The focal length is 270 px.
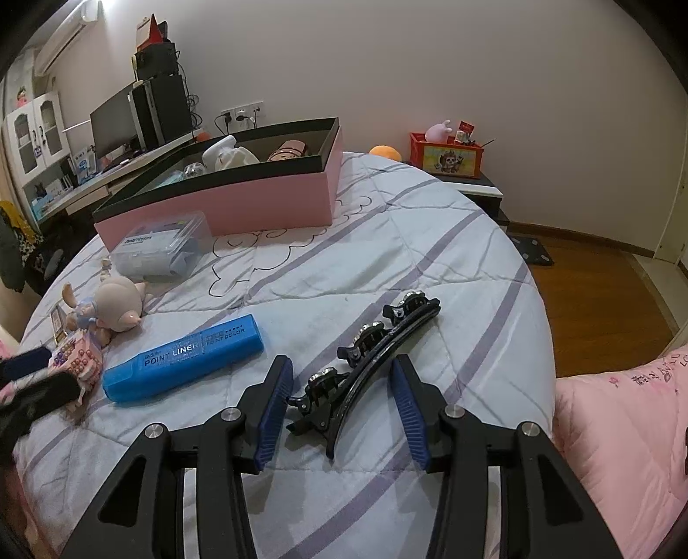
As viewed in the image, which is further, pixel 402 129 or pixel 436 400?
pixel 402 129

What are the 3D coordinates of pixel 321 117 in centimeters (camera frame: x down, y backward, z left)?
(-81.2, -117.0, 10.7)

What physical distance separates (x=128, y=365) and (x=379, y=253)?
0.168 m

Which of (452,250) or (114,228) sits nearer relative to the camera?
(452,250)

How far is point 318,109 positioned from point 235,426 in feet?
4.585

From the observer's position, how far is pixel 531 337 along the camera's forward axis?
0.385ft

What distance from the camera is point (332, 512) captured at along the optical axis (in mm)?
67

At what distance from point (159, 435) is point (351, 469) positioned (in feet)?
0.221

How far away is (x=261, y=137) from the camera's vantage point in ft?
1.206

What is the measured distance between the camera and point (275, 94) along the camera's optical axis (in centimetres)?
108.5

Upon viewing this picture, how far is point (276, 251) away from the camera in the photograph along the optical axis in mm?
190

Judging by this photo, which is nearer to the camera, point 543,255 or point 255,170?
point 255,170

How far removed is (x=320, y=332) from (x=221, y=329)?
0.050m

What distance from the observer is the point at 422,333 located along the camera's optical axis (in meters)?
0.126

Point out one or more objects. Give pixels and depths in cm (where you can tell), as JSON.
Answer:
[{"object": "desk", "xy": [83, 189]}, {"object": "bed", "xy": [432, 241], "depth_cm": 18.3}, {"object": "monitor", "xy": [112, 123]}, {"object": "black hair clip", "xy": [367, 368], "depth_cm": 10.5}]

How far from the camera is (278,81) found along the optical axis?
3.413 ft

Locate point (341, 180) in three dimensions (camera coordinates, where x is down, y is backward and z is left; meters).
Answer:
(-0.109, -0.283, 0.003)

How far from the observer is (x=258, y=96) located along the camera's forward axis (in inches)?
42.97
